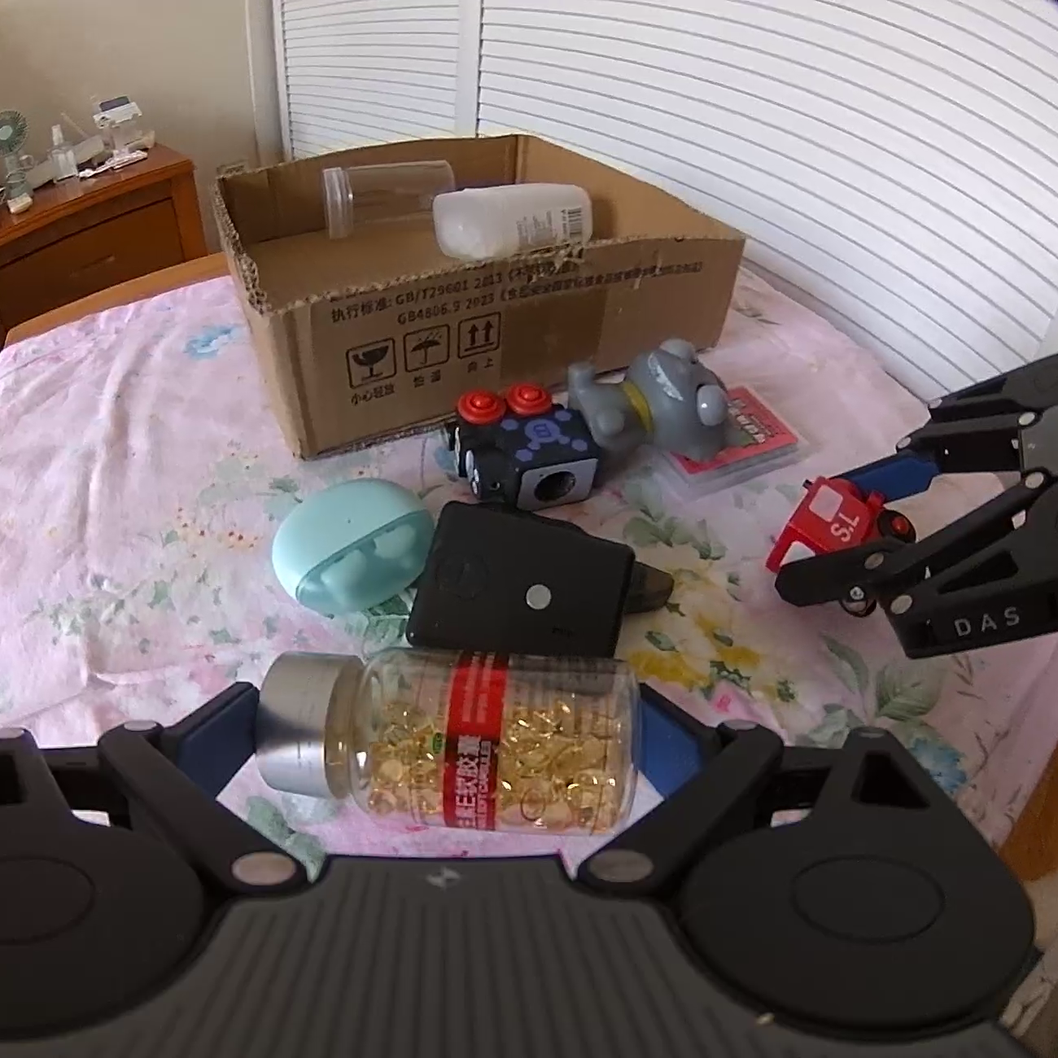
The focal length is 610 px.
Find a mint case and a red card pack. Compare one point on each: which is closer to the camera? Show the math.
Mint case: at (352, 546), depth ≈ 20.3 cm
Red card pack: at (751, 440), depth ≈ 25.7 cm
Comparison: 20.3 < 25.7
Answer: mint case
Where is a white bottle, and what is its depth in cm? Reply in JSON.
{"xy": [515, 220], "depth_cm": 31.6}
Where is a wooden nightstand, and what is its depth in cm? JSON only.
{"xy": [84, 237], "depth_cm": 82.0}
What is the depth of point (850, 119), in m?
0.330
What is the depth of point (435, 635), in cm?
19.0
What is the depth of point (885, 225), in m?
0.364
